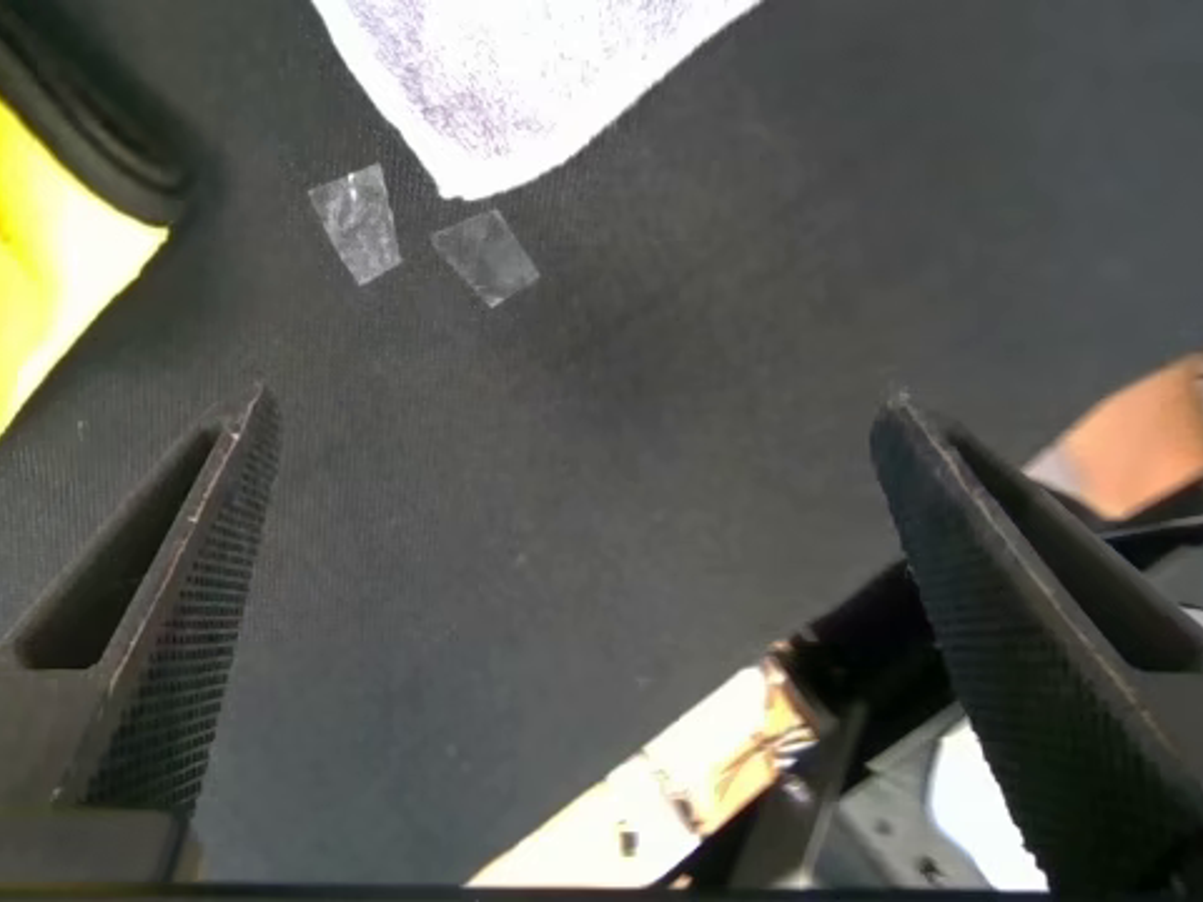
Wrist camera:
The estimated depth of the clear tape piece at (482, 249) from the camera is 0.231m.
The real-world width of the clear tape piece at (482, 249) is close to 0.019m.
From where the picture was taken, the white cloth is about 0.202m away.
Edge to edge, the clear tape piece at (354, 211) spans 0.018m.
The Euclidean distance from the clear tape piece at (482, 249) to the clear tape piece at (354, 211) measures 0.037m.
